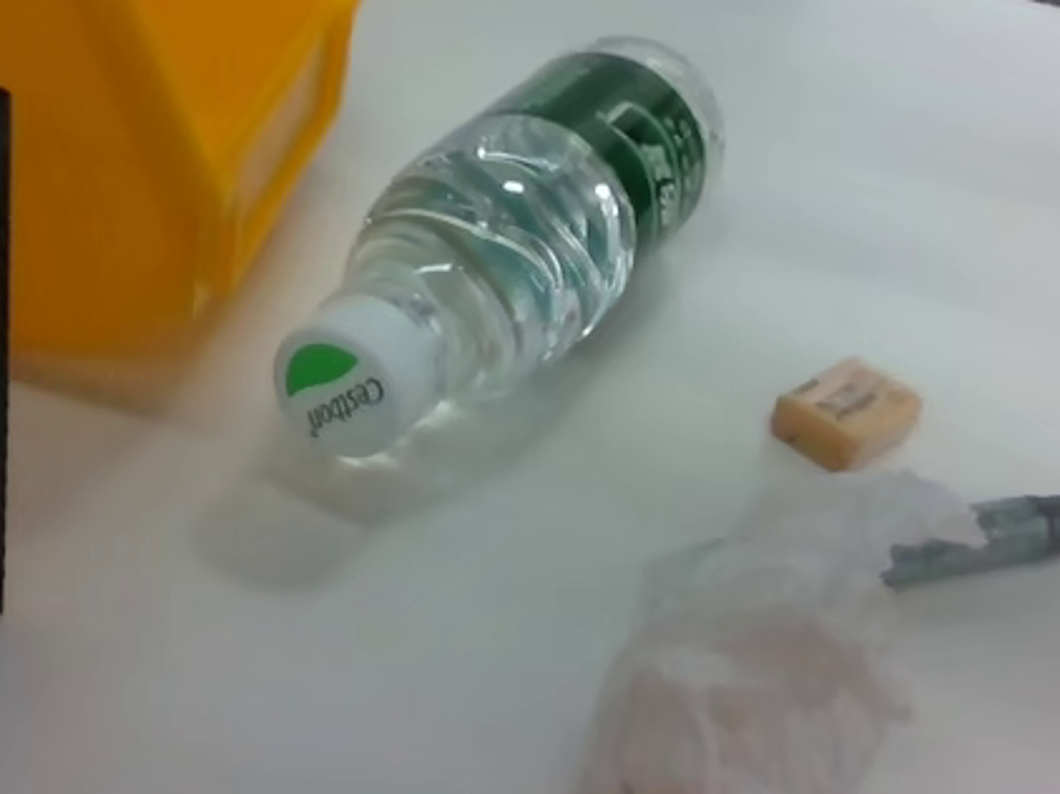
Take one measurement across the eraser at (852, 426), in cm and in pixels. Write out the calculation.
True span ≈ 2.5 cm
Edge pixels: (822, 373), (870, 458)
Span in the image = √((870 - 822)² + (458 - 373)²) = 98 px
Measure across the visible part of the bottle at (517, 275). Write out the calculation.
True span ≈ 5.6 cm
Edge pixels: (420, 159), (573, 342)
Span in the image = √((573 - 420)² + (342 - 159)²) = 239 px
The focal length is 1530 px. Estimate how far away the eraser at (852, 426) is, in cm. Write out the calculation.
Depth = focal length · true span / span in the image = 1530 · 2.5 / 98 = 39.0 cm
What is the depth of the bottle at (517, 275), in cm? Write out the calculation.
Depth = focal length · true span / span in the image = 1530 · 5.6 / 239 = 35.8 cm
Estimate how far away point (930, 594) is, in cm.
33.9
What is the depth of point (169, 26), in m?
0.427
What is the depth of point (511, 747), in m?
0.285
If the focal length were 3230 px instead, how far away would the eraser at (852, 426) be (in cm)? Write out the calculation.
Depth = focal length · true span / span in the image = 3230 · 2.5 / 98 = 82.4 cm
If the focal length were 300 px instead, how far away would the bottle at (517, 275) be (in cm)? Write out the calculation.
Depth = focal length · true span / span in the image = 300 · 5.6 / 239 = 7.0 cm
